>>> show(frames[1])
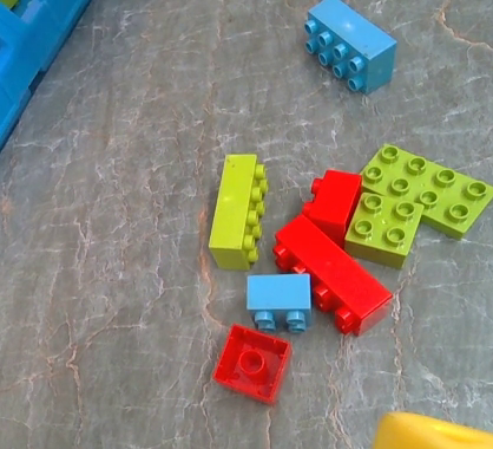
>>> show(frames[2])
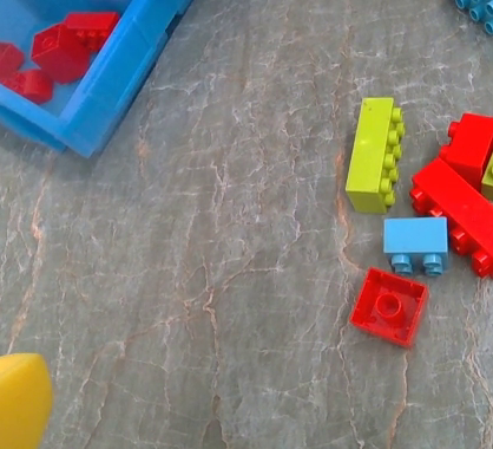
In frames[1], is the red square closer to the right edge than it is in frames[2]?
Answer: No
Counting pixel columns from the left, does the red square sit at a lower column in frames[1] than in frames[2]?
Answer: Yes
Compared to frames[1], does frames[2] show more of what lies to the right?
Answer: No
